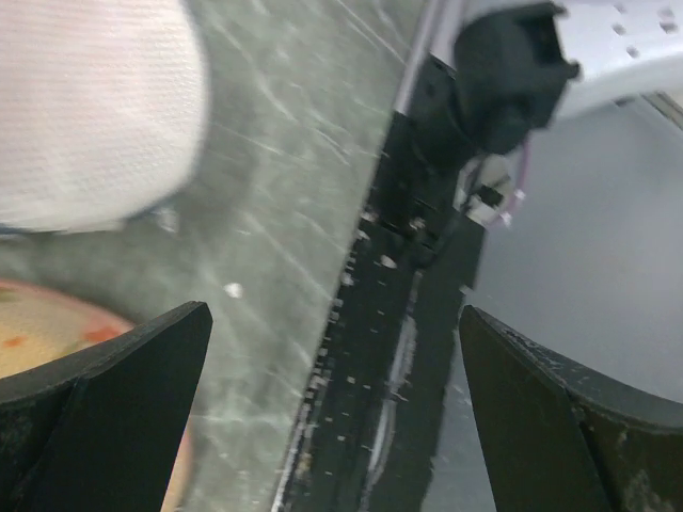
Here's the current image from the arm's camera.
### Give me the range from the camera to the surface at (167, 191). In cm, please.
Depth: 22.4 cm.

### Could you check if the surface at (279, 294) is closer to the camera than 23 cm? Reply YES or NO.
NO

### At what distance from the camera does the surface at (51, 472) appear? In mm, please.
About 74 mm from the camera.

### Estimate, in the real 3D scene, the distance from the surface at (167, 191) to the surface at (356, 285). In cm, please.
Straight line: 17.8 cm.

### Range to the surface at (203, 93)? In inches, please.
Somewhere near 9.6 in.

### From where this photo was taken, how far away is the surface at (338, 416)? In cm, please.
It's 32.9 cm away.

